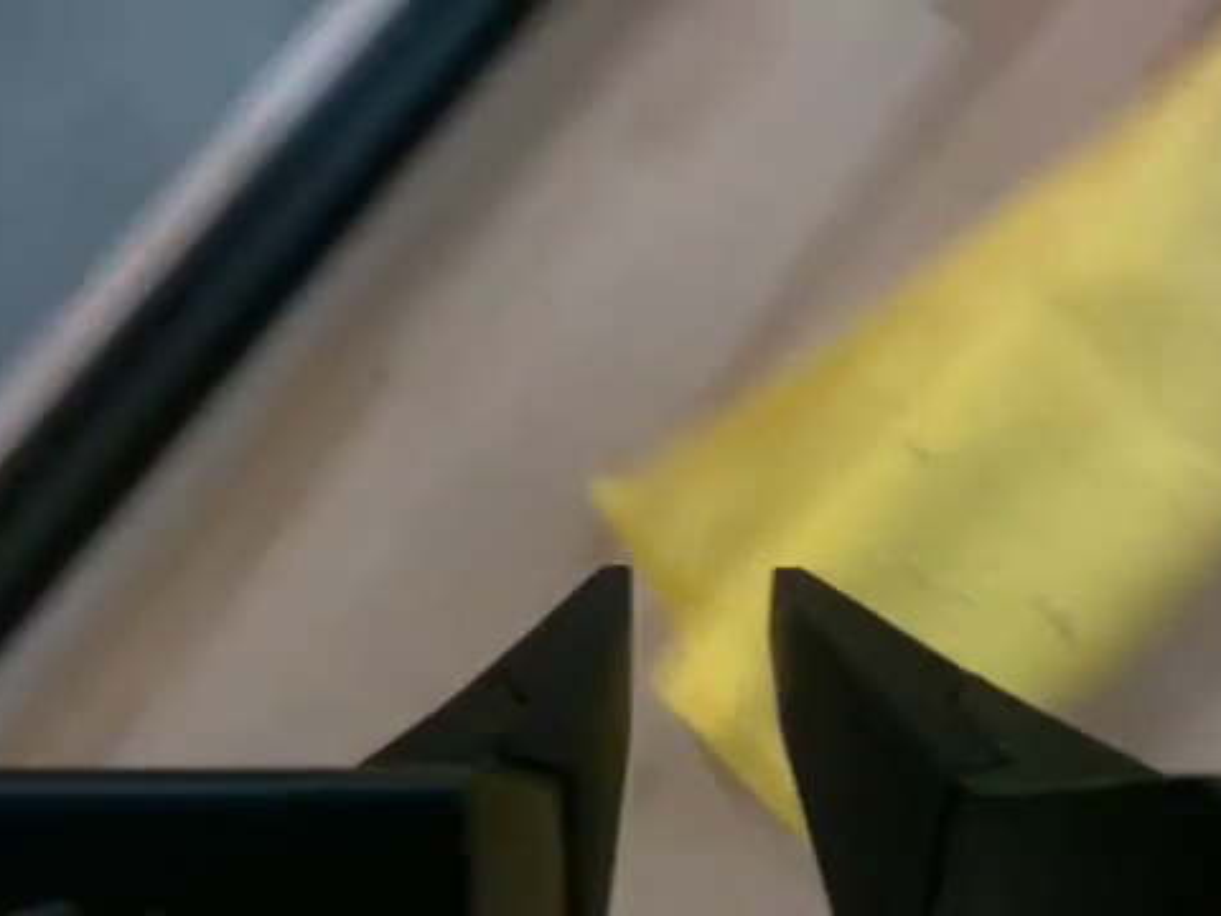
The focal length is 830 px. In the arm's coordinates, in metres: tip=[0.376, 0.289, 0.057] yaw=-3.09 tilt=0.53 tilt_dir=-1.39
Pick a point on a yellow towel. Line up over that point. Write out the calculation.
Yellow towel: pixel (1016, 461)
Spot straight below the gripper: (714, 609)
Offset right in the picture ≈ 0.053 m
Offset up in the picture ≈ 0.025 m
Picture right, in the arm's axes = (cos(yaw), sin(yaw)) = (cos(-3.09), sin(-3.09)) = (-0.999, -0.052)
Picture up, in the arm's axes = (-sin(yaw), cos(yaw)) = (0.052, -0.999)
Move = offset right * picture right + offset up * picture up = 0.053 * (-0.999, -0.052) + 0.025 * (0.052, -0.999) = (-0.052, -0.028) m
Target = tip + move = (0.376, 0.289) + (-0.052, -0.028) = (0.324, 0.261) m
Length of the move = sqrt((-0.052)^2 + (-0.028)^2) = 0.059 m
Already lined up (within 0.02 m)? 0.059 >= 0.02, so no
